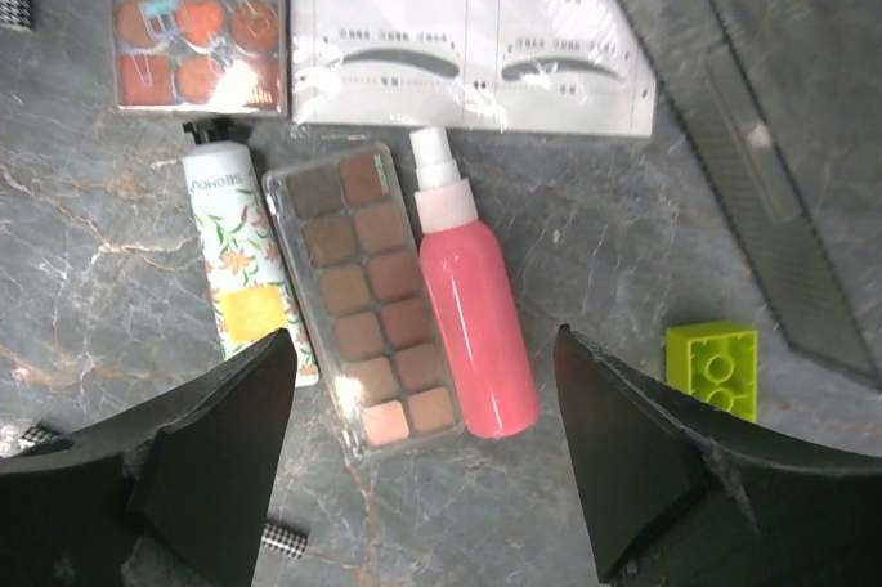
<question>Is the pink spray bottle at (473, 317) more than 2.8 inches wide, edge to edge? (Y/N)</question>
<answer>N.</answer>
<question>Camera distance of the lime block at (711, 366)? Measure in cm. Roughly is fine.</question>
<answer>25 centimetres.</answer>
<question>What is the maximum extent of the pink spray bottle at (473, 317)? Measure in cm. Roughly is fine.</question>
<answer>13 centimetres.</answer>
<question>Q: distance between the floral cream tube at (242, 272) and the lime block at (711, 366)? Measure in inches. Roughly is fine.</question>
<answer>8 inches.</answer>
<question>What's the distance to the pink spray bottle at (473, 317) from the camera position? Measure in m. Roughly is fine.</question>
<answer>0.22 metres.</answer>
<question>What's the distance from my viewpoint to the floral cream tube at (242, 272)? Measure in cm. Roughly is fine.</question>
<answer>22 centimetres.</answer>
